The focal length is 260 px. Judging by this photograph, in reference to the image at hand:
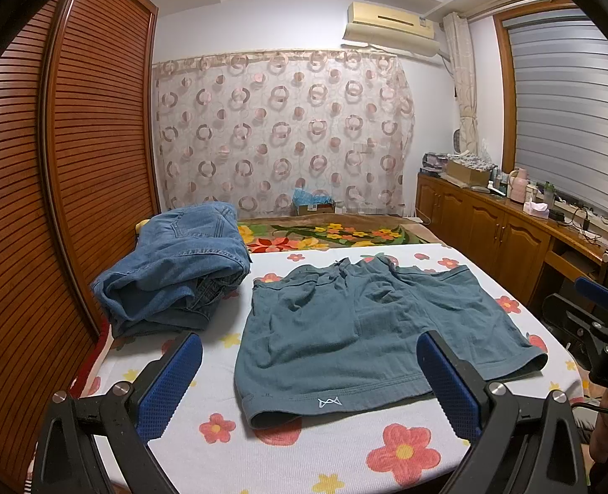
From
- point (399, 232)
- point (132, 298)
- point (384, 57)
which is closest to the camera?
point (132, 298)

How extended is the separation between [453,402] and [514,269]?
1.570m

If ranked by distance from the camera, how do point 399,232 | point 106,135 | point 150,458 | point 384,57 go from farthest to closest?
point 384,57
point 399,232
point 106,135
point 150,458

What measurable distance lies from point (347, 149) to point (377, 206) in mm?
559

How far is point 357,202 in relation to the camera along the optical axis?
2.202 m

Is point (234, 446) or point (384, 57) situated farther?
point (384, 57)

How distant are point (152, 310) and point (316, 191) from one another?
1996 millimetres

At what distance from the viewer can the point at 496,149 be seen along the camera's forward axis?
5.014 ft

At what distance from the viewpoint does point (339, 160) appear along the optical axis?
207.4 cm

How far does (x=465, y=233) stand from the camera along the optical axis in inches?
62.85

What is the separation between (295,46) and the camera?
5.448ft

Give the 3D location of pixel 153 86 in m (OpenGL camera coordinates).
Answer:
(-1.288, 1.402, -1.627)

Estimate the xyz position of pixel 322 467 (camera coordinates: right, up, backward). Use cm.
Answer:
(1.4, -18.0, -15.5)

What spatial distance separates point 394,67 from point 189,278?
93.31 inches

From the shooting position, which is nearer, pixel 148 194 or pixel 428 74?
pixel 148 194

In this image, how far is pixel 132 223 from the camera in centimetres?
93.7

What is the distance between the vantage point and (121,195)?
2.757 ft

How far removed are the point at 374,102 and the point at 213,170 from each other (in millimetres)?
1464

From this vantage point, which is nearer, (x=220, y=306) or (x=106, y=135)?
(x=220, y=306)

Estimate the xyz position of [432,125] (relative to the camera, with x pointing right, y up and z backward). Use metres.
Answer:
(1.165, 1.138, -1.986)

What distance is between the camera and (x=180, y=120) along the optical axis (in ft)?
5.872

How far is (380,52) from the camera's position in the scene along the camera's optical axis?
1700 mm

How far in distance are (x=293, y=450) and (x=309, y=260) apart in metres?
0.357
